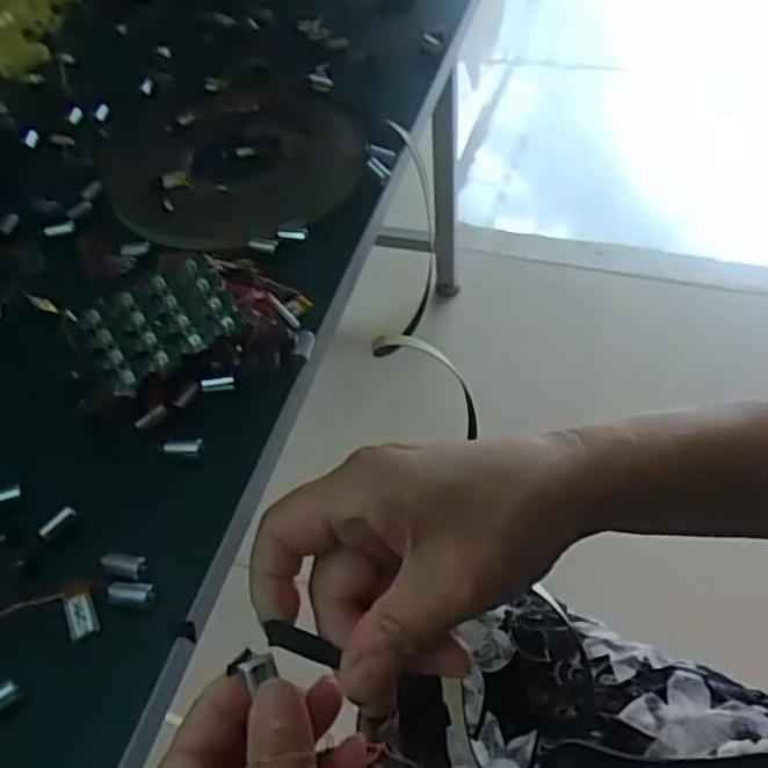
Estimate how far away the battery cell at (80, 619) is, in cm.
35.1
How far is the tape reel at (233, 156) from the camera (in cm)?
57.8
